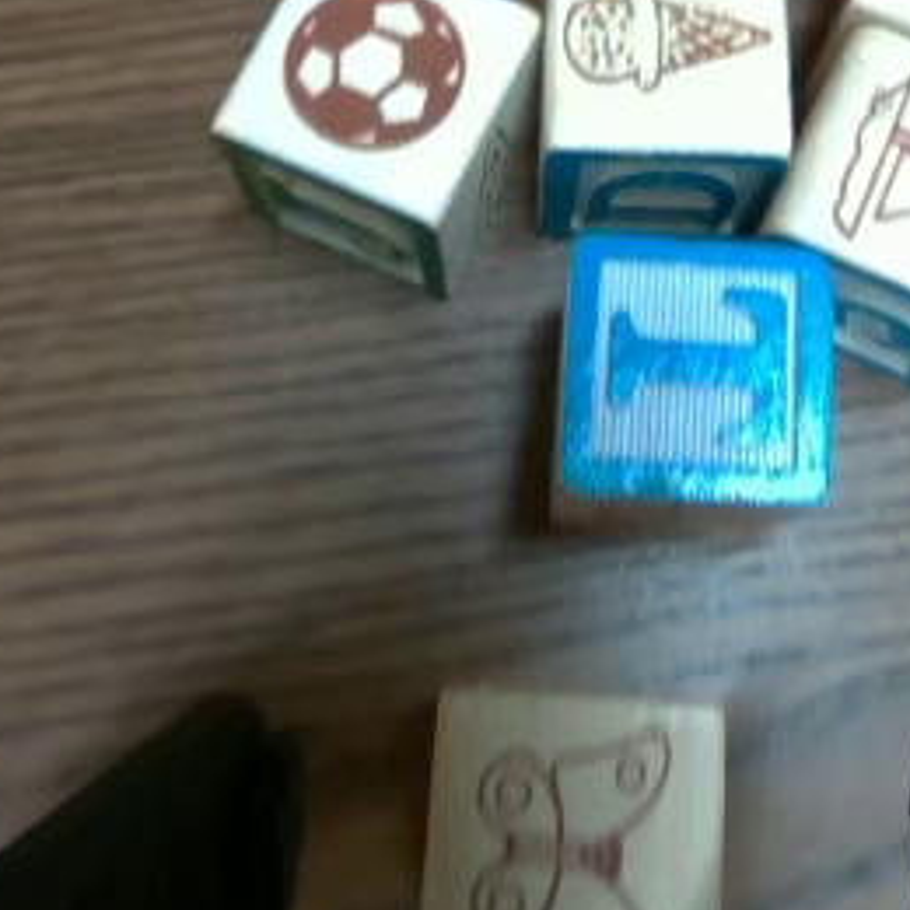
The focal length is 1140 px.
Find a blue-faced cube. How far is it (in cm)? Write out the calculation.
Location: (698, 337)
Edges: (561, 379), (831, 379)
Apparent size = 831 - 561 = 270 px
True size ≈ 3.0 cm
Depth = focal length * true size / apparent size = 1140 * 3.0 / 270 = 12.7 cm
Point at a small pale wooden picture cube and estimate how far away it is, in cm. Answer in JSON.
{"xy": [372, 113], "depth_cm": 13.3}
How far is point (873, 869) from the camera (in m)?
0.142
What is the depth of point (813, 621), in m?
0.149
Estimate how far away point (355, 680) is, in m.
0.146
